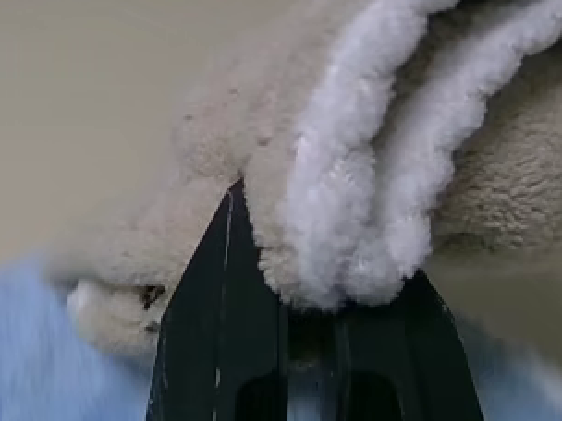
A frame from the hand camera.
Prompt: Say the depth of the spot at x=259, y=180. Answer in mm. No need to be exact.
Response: 103 mm

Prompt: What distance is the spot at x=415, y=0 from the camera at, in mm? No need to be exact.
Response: 95 mm

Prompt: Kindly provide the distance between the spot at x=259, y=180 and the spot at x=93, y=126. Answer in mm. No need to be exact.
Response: 326 mm

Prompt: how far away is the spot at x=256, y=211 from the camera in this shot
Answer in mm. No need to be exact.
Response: 101 mm

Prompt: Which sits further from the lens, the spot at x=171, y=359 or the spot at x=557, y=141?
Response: The spot at x=557, y=141

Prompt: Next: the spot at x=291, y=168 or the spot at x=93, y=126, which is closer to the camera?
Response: The spot at x=291, y=168

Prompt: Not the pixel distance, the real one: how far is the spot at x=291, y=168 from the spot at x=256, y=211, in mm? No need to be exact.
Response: 9 mm

